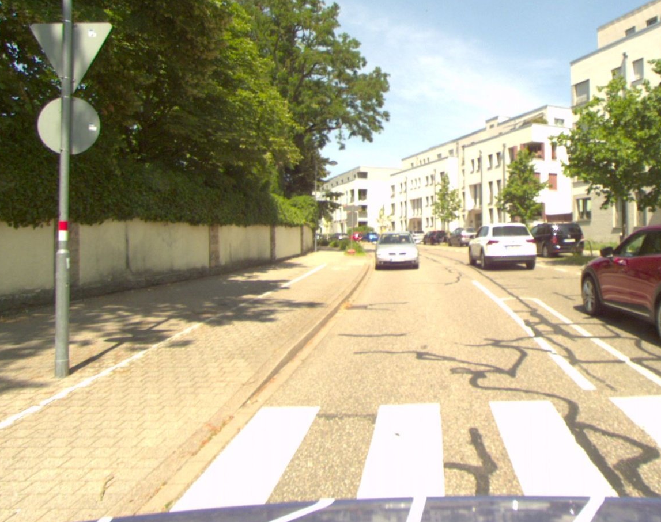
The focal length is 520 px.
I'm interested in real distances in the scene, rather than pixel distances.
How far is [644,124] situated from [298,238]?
1699cm

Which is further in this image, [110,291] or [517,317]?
[110,291]

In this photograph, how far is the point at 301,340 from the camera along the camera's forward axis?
776cm

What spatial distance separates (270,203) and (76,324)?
11.9 m

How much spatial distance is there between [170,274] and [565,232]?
18.1 m

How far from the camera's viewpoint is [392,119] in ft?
108

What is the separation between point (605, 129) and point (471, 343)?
12.6 metres

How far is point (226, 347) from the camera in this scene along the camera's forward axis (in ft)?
24.6

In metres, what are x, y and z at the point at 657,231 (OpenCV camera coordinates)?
(20.33, -1.77, 29.27)

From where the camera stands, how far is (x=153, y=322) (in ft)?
30.9

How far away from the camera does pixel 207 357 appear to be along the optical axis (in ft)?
23.0

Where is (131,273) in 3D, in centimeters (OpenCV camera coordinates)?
(-414, 24, 1247)

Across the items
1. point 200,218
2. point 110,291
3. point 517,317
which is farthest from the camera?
point 200,218

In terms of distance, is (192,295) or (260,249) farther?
(260,249)

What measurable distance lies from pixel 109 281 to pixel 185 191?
3232mm

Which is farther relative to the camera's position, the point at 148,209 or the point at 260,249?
the point at 260,249

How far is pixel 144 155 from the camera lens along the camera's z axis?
16420 millimetres

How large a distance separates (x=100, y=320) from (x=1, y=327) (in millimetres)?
1344

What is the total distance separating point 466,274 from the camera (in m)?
17.1

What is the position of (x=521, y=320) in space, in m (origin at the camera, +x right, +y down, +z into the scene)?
(3.34, 1.03, 8.59)

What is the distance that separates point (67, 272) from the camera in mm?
10631

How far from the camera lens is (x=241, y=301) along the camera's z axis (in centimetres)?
1164

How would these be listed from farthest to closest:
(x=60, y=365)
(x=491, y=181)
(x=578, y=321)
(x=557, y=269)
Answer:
(x=491, y=181) → (x=557, y=269) → (x=578, y=321) → (x=60, y=365)
